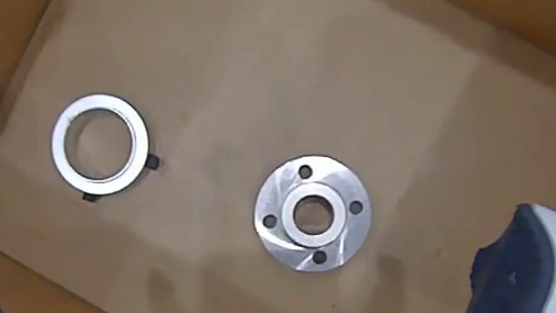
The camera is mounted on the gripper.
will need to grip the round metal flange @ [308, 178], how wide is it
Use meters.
Approx. 0.06 meters.
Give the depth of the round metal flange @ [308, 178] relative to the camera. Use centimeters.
Approx. 26 centimeters.
